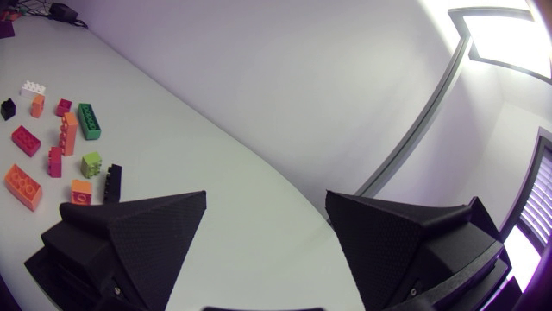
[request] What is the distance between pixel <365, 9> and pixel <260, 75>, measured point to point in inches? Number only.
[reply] 22.3
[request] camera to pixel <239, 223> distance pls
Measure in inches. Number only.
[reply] 15.3
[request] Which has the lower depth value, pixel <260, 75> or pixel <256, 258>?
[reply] pixel <256, 258>
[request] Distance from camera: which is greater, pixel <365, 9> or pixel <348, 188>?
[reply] pixel <348, 188>
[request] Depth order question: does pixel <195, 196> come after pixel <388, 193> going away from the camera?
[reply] No.
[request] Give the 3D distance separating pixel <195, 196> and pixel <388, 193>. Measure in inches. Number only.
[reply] 46.0
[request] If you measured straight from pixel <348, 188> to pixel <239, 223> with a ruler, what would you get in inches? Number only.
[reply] 28.6
